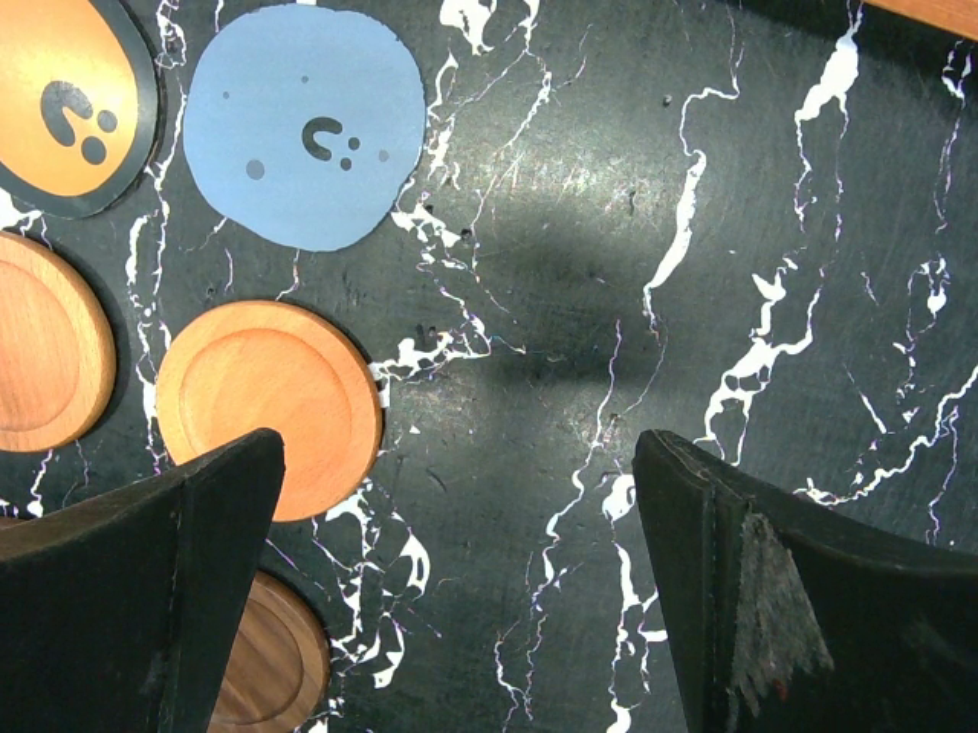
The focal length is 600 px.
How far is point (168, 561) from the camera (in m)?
0.093
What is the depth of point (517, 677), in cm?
26.0
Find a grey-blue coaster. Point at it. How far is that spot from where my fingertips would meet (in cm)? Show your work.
Where the fingertips would meet: pixel (457, 440), depth ≈ 14.9 cm
Grey-blue coaster: pixel (303, 121), depth ≈ 21.1 cm
Ahead = object depth − fingertip depth = 21.1 − 14.9 = 6.2 cm
Right of the fingertips ≈ -5.8 cm
Down from the fingertips ≈ -10.5 cm
Total distance = √(ahead² + right² + down²) = √(6.2² + (-5.8)² + (-10.5)²) = 13.5 cm
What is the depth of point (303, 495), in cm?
24.0
